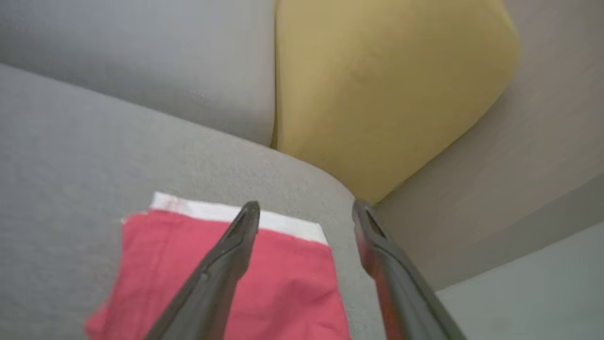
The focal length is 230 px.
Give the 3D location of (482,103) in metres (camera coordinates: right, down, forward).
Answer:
(0.330, -0.158, 0.417)

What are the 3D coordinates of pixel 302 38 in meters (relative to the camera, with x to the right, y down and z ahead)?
(0.001, -0.349, 0.536)

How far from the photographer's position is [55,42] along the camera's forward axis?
11.99 inches

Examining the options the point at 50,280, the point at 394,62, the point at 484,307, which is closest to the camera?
the point at 50,280

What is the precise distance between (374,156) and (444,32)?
0.734 feet

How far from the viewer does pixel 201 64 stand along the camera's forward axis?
415 mm

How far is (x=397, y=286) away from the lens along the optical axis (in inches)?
2.68

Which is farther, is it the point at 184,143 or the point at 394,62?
the point at 394,62

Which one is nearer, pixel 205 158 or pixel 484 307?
pixel 205 158

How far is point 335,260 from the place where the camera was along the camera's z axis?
0.865 ft

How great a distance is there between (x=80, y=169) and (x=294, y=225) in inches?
7.70

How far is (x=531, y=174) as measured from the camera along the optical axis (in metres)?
0.38

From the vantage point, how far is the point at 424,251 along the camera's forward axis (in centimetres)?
51.5

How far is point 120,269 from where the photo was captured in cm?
15.4

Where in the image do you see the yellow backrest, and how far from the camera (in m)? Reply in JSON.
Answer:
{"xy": [377, 94], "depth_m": 0.375}

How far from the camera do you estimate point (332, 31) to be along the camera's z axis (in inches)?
16.04

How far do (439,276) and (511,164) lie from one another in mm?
320

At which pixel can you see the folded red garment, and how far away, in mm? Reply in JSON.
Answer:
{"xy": [283, 283], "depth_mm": 201}

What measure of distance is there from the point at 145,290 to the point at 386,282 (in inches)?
6.22
